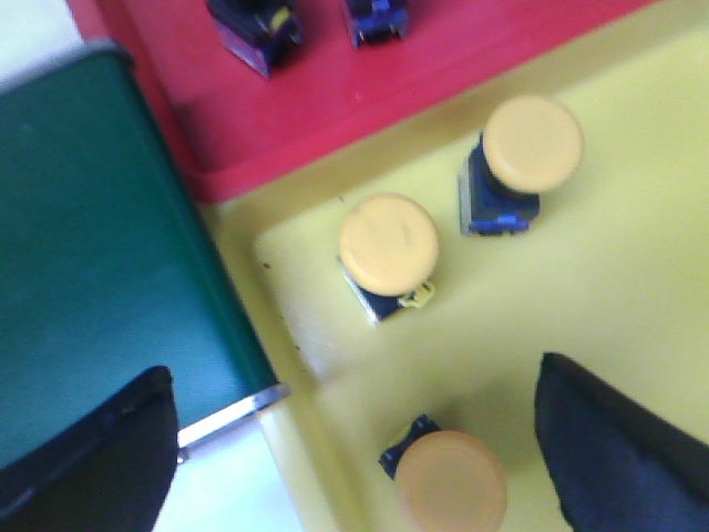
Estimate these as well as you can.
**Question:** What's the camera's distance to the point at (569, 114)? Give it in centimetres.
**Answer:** 21.4 centimetres

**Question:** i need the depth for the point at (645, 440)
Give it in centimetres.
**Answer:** 7.9 centimetres

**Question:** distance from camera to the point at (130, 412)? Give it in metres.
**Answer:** 0.092 metres

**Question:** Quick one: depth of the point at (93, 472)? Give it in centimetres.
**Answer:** 8.1 centimetres

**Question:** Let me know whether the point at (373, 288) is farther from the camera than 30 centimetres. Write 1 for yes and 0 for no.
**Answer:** 0

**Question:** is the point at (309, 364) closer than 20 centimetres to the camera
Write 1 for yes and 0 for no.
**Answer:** 0

